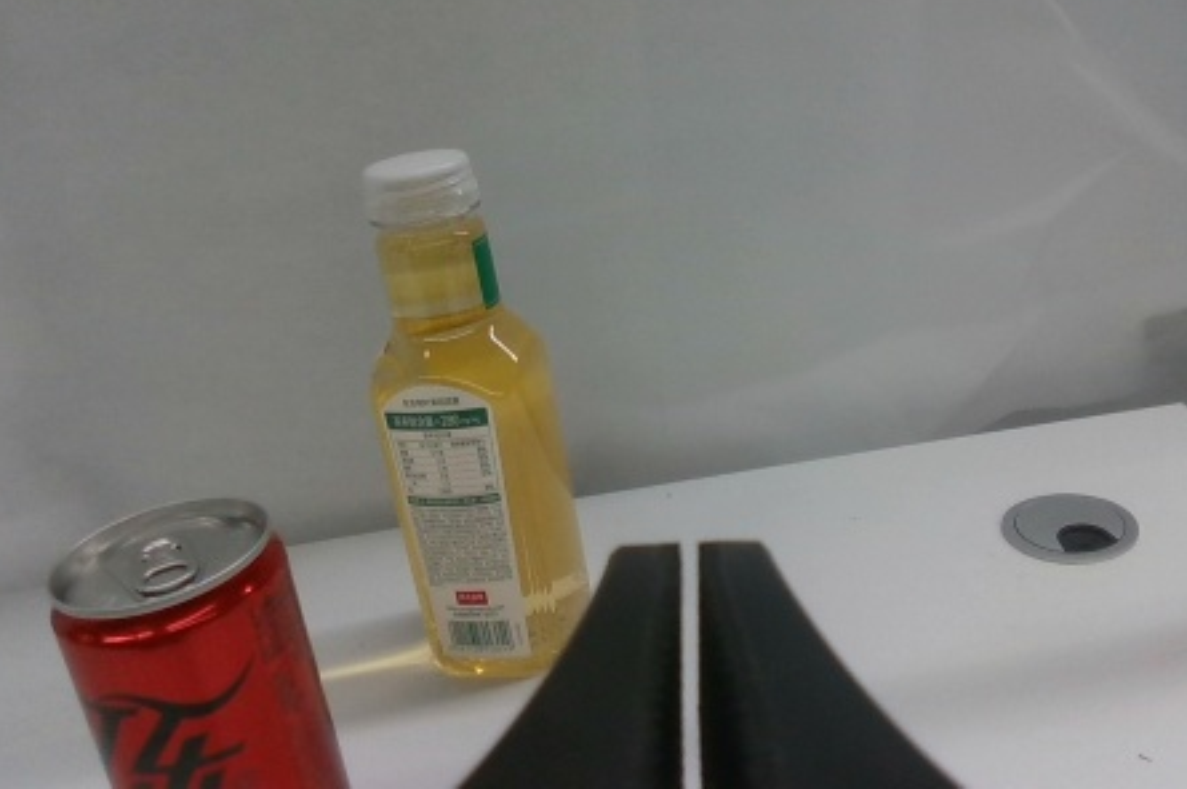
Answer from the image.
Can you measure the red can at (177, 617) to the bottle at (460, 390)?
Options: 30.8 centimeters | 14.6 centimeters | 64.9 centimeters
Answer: 14.6 centimeters
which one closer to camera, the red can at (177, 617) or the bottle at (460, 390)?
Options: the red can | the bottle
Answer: the red can
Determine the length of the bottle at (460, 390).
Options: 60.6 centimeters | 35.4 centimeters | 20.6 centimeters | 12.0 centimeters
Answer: 20.6 centimeters
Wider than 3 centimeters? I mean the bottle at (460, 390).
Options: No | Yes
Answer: Yes
